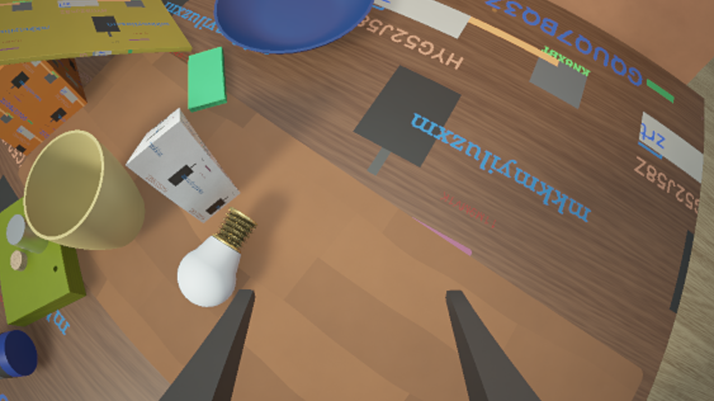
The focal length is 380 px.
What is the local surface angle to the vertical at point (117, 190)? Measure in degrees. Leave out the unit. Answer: 5
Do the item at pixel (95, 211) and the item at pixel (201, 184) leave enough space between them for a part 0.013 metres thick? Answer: Yep
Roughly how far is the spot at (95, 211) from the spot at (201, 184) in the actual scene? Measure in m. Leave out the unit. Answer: 0.079
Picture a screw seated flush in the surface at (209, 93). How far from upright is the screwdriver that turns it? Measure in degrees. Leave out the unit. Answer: 0
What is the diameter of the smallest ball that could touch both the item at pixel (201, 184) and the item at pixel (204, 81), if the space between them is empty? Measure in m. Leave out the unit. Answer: 0.007
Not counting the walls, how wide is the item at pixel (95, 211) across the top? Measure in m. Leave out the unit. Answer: 0.082
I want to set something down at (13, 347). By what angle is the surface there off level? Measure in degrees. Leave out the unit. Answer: 90
